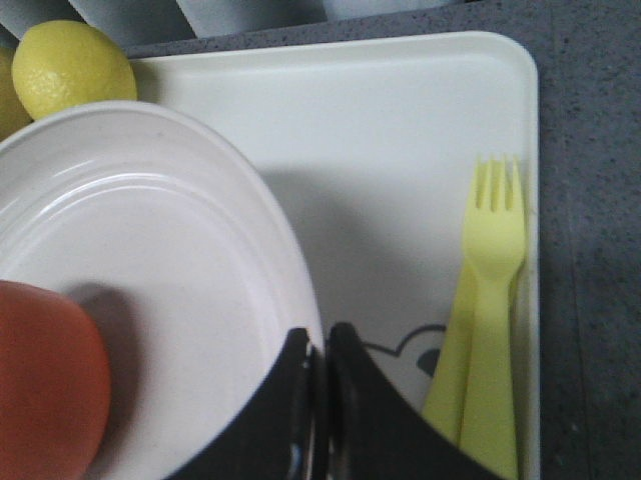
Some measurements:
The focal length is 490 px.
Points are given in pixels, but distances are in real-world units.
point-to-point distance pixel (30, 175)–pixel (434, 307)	16cm
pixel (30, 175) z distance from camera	18cm
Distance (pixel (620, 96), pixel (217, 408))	21cm
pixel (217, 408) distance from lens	14cm
